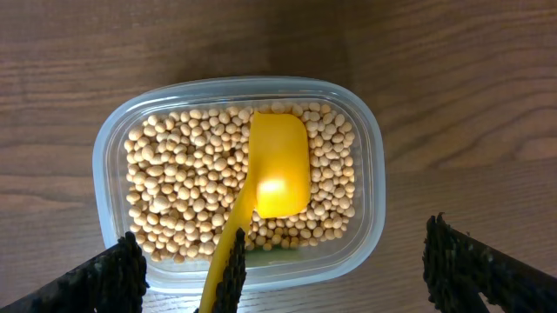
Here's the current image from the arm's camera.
Is the yellow scoop beyond where the jaws end up after a 10 centimetres advance along their pointing direction? (yes/no)
=> no
